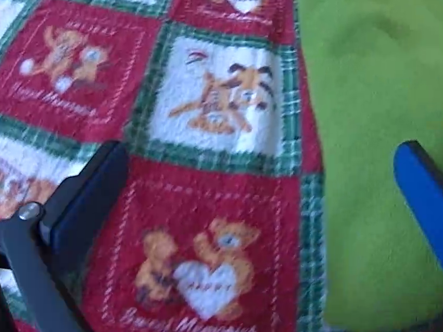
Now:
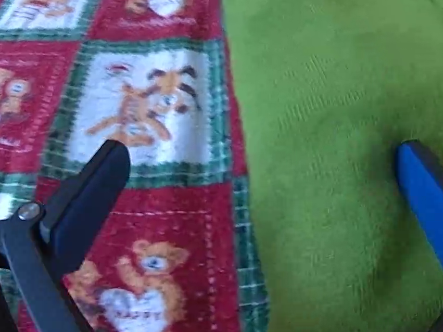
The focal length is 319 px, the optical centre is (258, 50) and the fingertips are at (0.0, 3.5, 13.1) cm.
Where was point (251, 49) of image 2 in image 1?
[324, 62]
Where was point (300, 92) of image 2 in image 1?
[363, 111]
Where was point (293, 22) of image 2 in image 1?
[359, 44]
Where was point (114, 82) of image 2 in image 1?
[195, 68]
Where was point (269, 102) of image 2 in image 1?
[338, 115]
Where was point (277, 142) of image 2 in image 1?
[343, 151]
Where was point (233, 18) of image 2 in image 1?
[310, 30]
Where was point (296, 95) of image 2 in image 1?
[359, 113]
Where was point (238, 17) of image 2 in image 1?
[315, 30]
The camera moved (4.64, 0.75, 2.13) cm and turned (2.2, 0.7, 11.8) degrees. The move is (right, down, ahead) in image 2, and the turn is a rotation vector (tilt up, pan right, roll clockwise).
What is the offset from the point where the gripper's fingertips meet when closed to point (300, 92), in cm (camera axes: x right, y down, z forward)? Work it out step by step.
Same point in image 1: (363, 111)
Lens distortion: too large to triangulate
Depth ~ 13.1 cm
Right of the camera = (x - centre x) * depth / focal length = (300 - 258) * 13.1 / 319 = 1.7 cm
Down from the camera = (y - centre y) * depth / focal length = (92 - 50) * 13.1 / 319 = 1.7 cm
From the fingertips = (right, down, depth) - fingertips = (1.7, 1.7, 13.1) - (0.0, 3.5, 13.1) = (1.7, -1.8, 0.0) cm
Would the fingertips close on that exact spot? maybe
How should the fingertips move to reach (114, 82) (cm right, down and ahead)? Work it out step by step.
Same point in image 1: (195, 68)
Lens distortion: too large to triangulate
Depth ~ 16.9 cm
Right of the camera ~ -8.3 cm
Down from the camera ~ 1.8 cm
From the fingertips = (right, down, depth) - fingertips = (-8.3, 1.8, 16.9) - (0.0, 3.5, 13.1) = (-8.3, -1.7, 3.8) cm
Would the fingertips close on that exact spot? no
